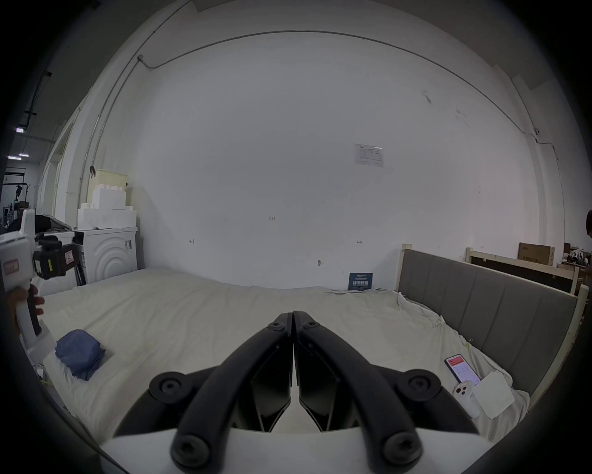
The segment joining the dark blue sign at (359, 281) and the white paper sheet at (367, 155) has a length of 0.911 m.
